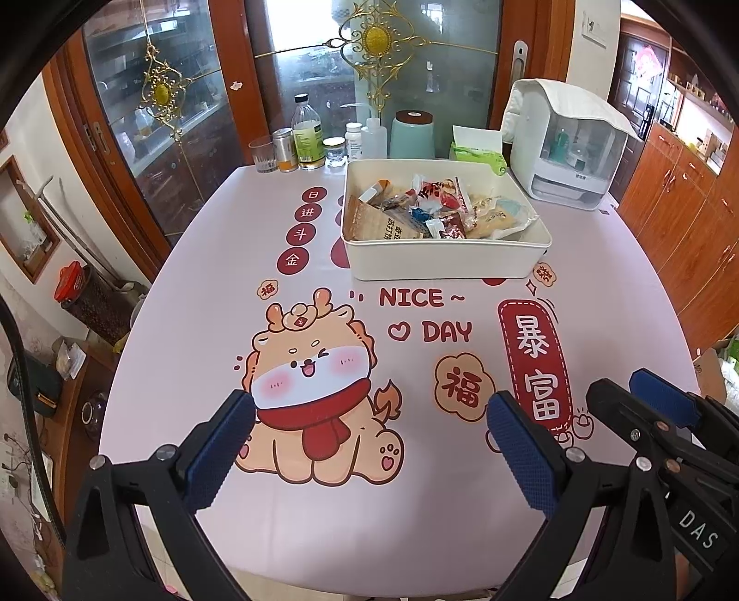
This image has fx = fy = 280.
Less than 20 centimetres from the camera: is that where the white box cabinet at (568, 148) is? (yes/no) Answer: no
Which sits further from the lens, the surface at (452, 444) or the brown kraft-paper pouch at (379, 227)? Answer: brown kraft-paper pouch at (379, 227)
What is the distance between the camera and the surface at (318, 464), in centimetres? A rough figure will do. Number only. Answer: 28
Compute the depth of the surface at (456, 444) in camera coordinates. Answer in centimetres. A rough figure will do. Number only. Answer: 29
How far is the surface at (571, 312) from me, looking through this camera, in centimetres? A rough figure will do. Number only. Answer: 38
I want to know how far the surface at (441, 334) is from the camera. Answer in centimetres. A rough figure will do. Number only. Answer: 37
